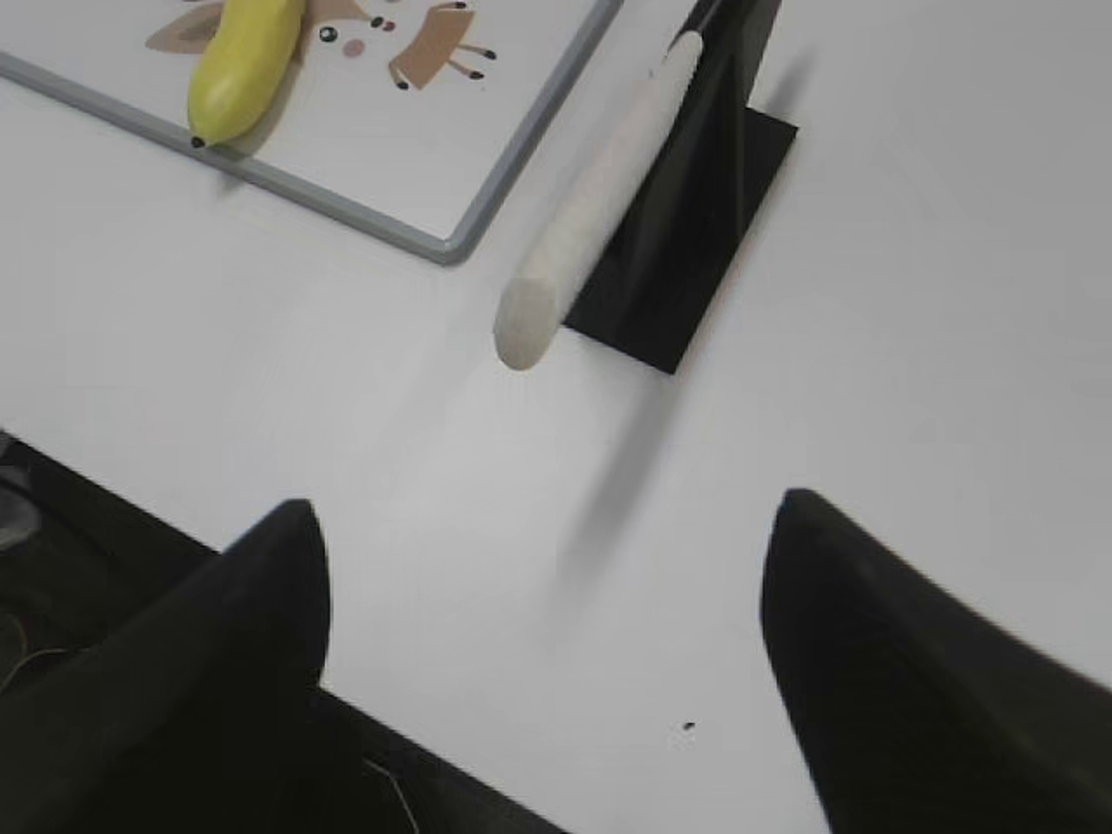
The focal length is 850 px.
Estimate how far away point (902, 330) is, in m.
0.40
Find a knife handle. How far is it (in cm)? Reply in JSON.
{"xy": [598, 202], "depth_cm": 25.1}
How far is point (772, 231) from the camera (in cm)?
41.9
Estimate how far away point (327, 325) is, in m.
0.40
